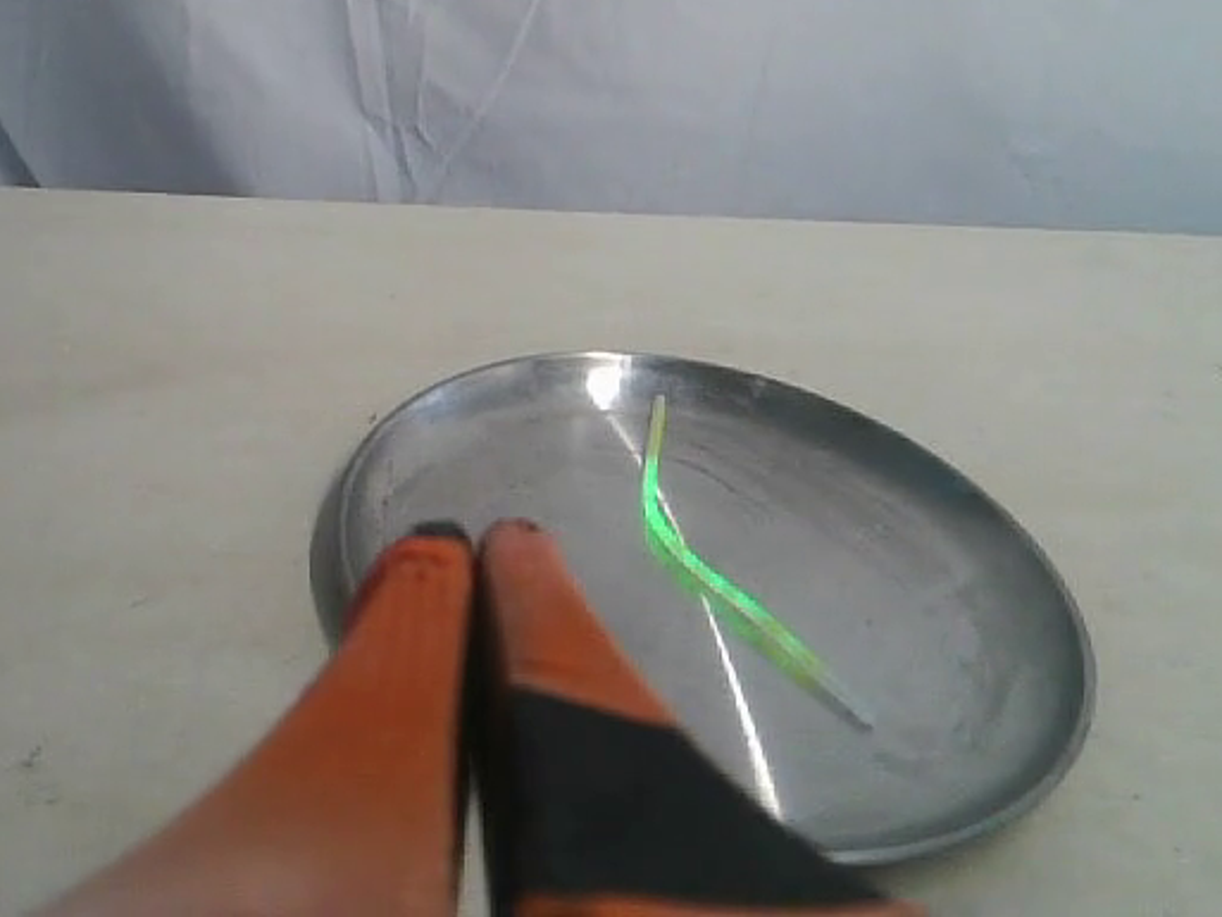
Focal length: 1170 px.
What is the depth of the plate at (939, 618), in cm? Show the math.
Real span: about 27.0 cm
Edge pixels: (382, 422), (1081, 743)
Apparent span = sqrt((1081 - 382)^2 + (743 - 422)^2) = 769 px
Distance = focal length * real span / apparent span = 1170 * 27.0 / 769 = 41.1 cm
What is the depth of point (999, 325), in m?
0.683
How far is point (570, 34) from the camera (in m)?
0.860
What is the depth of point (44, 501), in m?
0.439
